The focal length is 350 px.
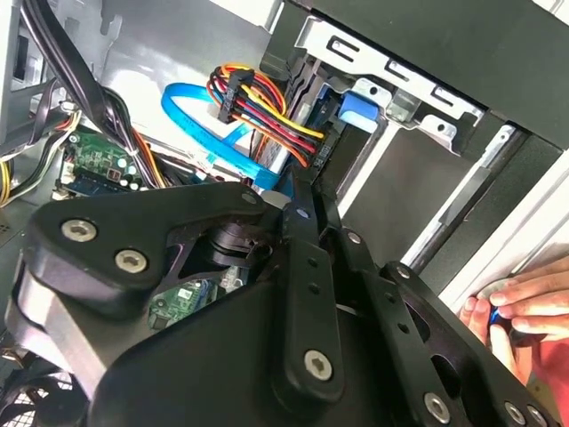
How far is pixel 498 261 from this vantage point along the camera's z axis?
39.8 centimetres

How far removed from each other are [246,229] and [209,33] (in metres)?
0.228

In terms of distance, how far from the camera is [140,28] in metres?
0.273

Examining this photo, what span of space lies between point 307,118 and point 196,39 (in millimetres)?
168

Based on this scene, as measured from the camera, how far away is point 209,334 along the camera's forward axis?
2.63 inches

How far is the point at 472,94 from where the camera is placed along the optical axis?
136 mm

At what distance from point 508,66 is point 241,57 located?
20.8 cm

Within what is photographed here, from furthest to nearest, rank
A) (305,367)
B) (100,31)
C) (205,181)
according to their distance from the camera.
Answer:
1. (205,181)
2. (100,31)
3. (305,367)

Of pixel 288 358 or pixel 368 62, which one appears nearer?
pixel 288 358

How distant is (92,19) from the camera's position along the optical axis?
0.218 meters

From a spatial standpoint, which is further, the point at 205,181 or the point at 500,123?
the point at 205,181

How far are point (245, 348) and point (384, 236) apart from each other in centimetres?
19.2

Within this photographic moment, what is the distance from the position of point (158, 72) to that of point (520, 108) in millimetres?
259

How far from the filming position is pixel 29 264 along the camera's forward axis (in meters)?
0.064

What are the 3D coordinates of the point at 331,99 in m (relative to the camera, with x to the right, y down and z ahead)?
(0.022, -0.051, 0.159)

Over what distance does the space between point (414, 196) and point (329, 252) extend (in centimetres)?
12.0

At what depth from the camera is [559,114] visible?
5.51 inches

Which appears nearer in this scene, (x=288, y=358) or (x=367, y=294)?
(x=288, y=358)

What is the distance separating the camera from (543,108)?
0.456 ft

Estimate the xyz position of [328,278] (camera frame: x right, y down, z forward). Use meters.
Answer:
(0.011, 0.017, 0.088)

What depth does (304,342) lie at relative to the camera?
0.066m

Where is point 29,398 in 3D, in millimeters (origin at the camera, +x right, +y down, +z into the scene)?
(-237, 175, 327)

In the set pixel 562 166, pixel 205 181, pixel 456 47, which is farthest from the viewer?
pixel 562 166
